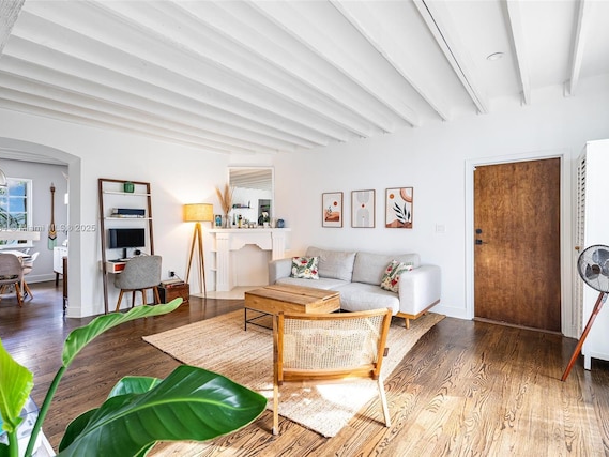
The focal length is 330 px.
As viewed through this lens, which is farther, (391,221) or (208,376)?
(391,221)

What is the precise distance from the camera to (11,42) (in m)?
2.36

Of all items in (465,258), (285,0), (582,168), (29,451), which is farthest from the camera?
(465,258)

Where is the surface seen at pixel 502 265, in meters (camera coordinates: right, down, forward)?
(2.29, 0.43, 3.90)

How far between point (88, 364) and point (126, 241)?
2.14m

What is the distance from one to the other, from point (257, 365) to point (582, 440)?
214cm

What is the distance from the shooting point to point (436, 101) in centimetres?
356

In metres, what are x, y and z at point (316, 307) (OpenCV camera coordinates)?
(0.11, 0.77, 3.26)

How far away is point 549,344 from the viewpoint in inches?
128

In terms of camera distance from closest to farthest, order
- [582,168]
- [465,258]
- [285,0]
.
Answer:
1. [285,0]
2. [582,168]
3. [465,258]

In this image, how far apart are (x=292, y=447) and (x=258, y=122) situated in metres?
3.50

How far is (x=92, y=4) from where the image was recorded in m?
1.99

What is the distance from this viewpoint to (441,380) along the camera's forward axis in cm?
255

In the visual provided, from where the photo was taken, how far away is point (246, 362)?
285 centimetres

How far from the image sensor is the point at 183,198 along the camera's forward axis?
17.5ft

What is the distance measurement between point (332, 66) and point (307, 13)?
28.7 inches

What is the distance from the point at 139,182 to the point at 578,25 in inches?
194

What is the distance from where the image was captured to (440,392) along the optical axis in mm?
2371

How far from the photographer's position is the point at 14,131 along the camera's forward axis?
12.0 feet

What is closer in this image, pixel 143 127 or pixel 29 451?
pixel 29 451

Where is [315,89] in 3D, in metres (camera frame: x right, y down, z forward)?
(0.10, -1.33, 3.21)

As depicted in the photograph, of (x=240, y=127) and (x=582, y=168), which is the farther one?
(x=240, y=127)

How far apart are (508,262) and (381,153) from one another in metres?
2.12
